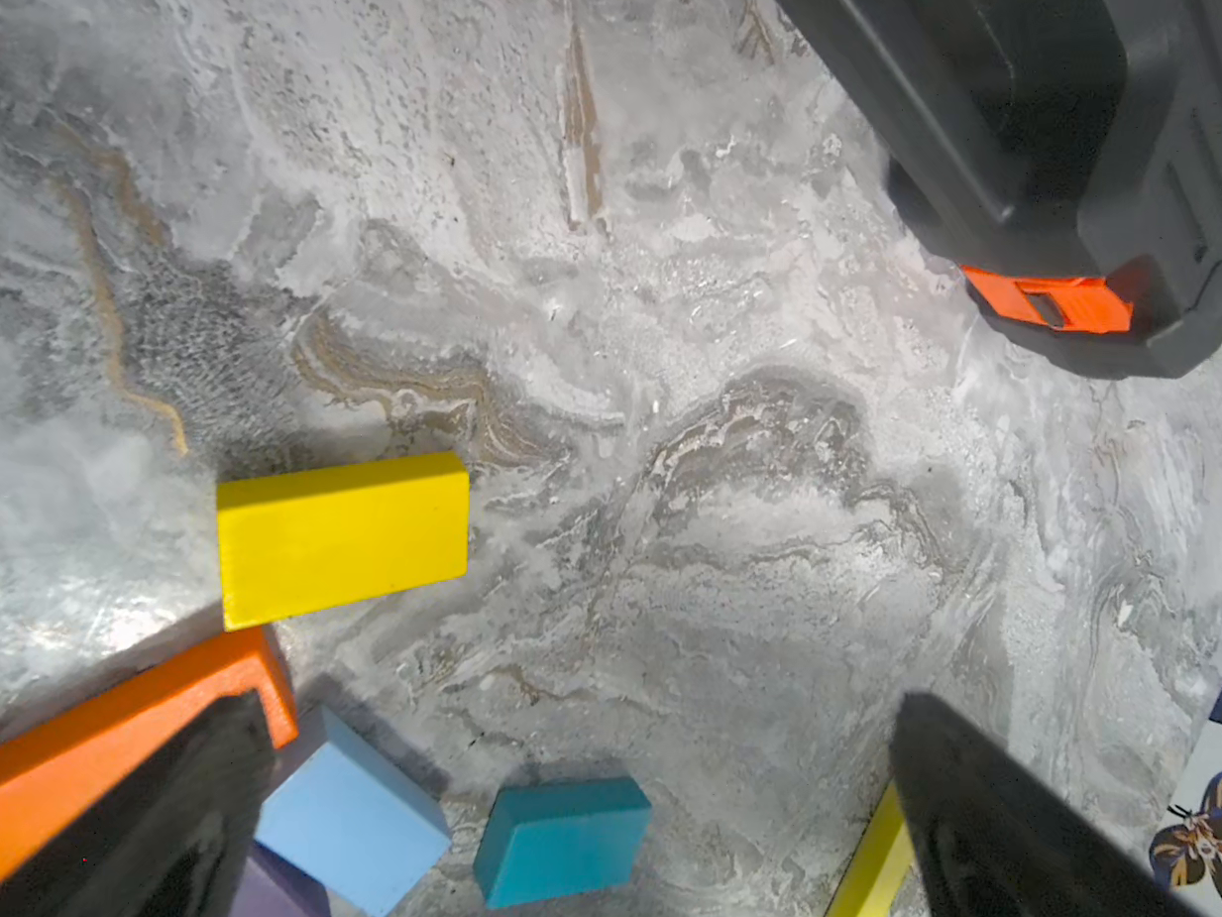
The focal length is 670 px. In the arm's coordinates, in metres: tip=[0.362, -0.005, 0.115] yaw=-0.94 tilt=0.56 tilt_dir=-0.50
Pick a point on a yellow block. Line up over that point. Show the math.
Yellow block: at (347, 533)
Spot straight below the gripper: (407, 495)
Error right in the image ≈ -0.016 m
Error up in the image ≈ -0.006 m
Image right, in the arm's axes = (cos(yaw), sin(yaw)) = (cos(-0.94), sin(-0.94)) = (0.590, -0.808)
Image up, in the arm's axes = (-sin(yaw), cos(yaw)) = (0.808, 0.590)
Move = error right × image right + error up × image up = -0.016 × (0.590, -0.808) + (-0.006) × (0.808, 0.590) = (-0.014, 0.009) m
New position = tip + move = (0.362, -0.005) + (-0.014, 0.009) = (0.348, 0.004) m
Length of the move = √((-0.014)² + 0.009²) = 0.017 m
Lined up to begin with (within 0.02 m)? 0.017 < 0.02, so yes
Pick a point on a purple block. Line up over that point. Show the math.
Purple block: at (280, 905)
Spot straight below the gripper: (407, 495)
Error right in the image ≈ -0.039 m
Error up in the image ≈ -0.103 m
Image right, in the arm's axes = (cos(yaw), sin(yaw)) = (cos(-0.94), sin(-0.94)) = (0.590, -0.808)
Image up, in the arm's axes = (-sin(yaw), cos(yaw)) = (0.808, 0.590)
Move = error right × image right + error up × image up = -0.039 × (0.590, -0.808) + (-0.103) × (0.808, 0.590) = (-0.106, -0.029) m
New position = tip + move = (0.362, -0.005) + (-0.106, -0.029) = (0.256, -0.034) m
Length of the move = √((-0.106)² + (-0.029)²) = 0.110 m
Lined up to begin with (within 0.02 m)? 0.110 ≥ 0.02, so no
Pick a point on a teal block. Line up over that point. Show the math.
Teal block: at (565, 835)
Spot straight below the gripper: (407, 495)
Error right in the image ≈ 0.047 m
Error up in the image ≈ -0.127 m
Image right, in the arm's axes = (cos(yaw), sin(yaw)) = (cos(-0.94), sin(-0.94)) = (0.590, -0.808)
Image up, in the arm's axes = (-sin(yaw), cos(yaw)) = (0.808, 0.590)
Move = error right × image right + error up × image up = 0.047 × (0.590, -0.808) + (-0.127) × (0.808, 0.590) = (-0.075, -0.113) m
New position = tip + move = (0.362, -0.005) + (-0.075, -0.113) = (0.287, -0.118) m
Length of the move = √((-0.075)² + (-0.113)²) = 0.136 m
Lined up to begin with (within 0.02 m)? 0.136 ≥ 0.02, so no
